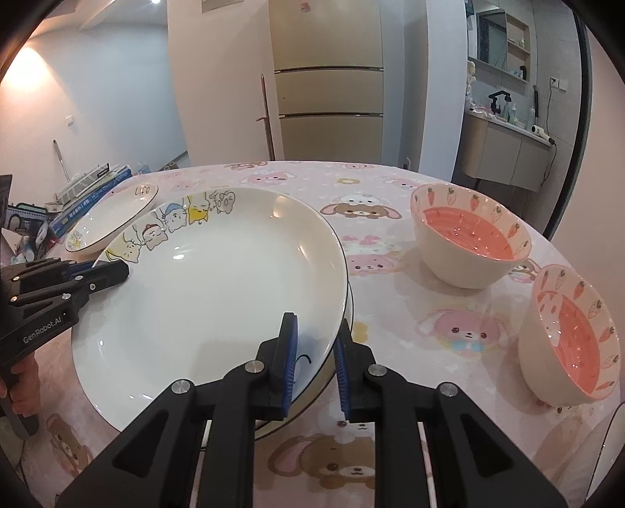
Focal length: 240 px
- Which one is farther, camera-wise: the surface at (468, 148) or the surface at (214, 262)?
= surface at (468, 148)
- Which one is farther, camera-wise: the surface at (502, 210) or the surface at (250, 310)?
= surface at (502, 210)
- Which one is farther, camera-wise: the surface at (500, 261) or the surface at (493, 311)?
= surface at (493, 311)
